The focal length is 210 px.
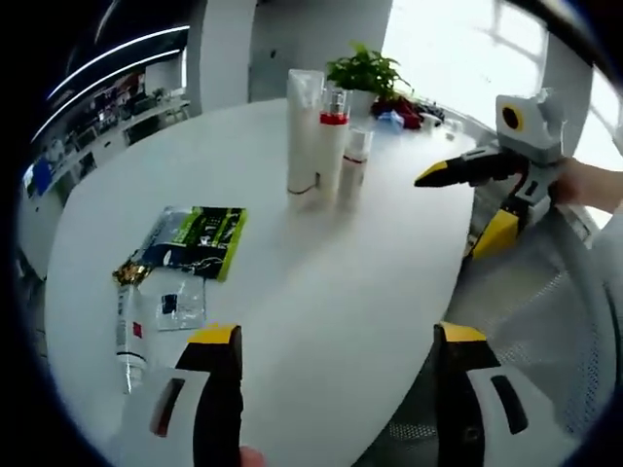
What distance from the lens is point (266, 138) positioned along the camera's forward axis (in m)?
0.48

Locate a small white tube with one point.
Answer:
(128, 336)

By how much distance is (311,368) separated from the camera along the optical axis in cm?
15.1

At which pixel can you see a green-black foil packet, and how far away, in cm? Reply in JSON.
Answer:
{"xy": [195, 238], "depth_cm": 22.4}

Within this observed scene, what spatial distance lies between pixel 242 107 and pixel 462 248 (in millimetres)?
1088

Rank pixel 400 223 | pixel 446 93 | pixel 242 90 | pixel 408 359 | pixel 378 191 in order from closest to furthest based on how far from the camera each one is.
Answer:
pixel 408 359 → pixel 400 223 → pixel 378 191 → pixel 446 93 → pixel 242 90

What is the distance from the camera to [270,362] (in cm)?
14.8

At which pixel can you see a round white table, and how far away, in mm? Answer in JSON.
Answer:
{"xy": [321, 292], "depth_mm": 205}

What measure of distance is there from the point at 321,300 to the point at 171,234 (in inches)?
8.73

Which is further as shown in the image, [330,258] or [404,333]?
[330,258]

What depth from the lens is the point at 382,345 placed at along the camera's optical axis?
0.17 m

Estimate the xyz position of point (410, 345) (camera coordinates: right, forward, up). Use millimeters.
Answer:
(77, 172, -104)

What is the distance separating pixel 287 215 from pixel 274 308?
0.449 feet

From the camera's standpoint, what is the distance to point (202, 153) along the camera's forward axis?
0.40m

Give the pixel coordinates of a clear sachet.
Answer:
[180,304]

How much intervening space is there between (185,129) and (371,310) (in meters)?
0.86

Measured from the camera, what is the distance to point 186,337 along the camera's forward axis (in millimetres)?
144

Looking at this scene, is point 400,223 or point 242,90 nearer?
point 400,223

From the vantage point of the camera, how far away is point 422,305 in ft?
0.68

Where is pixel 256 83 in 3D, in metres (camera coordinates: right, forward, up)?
(-1.132, 2.268, 2.347)

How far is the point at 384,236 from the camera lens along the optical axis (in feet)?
0.90
